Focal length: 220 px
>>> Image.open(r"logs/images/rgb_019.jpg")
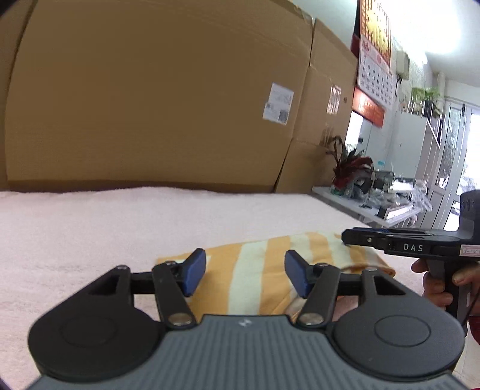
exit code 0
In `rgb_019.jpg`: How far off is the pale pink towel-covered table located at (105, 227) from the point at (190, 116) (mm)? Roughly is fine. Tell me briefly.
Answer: My estimate is 262mm.
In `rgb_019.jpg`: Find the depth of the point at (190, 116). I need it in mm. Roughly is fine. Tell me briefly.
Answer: 405mm, roughly.
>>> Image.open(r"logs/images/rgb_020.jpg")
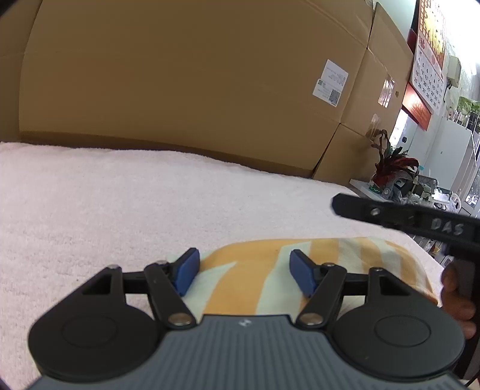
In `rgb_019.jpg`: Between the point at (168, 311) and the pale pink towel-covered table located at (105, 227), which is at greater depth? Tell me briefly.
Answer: The pale pink towel-covered table located at (105, 227) lies farther out.
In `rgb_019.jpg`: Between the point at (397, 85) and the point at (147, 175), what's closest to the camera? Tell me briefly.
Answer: The point at (147, 175) is the nearer one.
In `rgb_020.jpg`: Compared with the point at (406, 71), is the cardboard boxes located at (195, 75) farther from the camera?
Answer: no
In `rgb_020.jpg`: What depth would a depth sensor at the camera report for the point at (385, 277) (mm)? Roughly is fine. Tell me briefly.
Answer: The camera is 77mm from the point at (385, 277).
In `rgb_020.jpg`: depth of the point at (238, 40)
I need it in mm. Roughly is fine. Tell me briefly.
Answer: I'd say 305mm.
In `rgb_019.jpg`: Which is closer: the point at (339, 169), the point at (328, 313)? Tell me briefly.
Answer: The point at (328, 313) is closer to the camera.
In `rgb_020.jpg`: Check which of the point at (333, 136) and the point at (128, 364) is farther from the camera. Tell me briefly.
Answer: It would be the point at (333, 136).
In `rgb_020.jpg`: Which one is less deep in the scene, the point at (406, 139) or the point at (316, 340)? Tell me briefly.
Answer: The point at (316, 340) sits closer.
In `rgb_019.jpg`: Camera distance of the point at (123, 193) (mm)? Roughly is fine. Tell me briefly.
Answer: Close to 356mm.
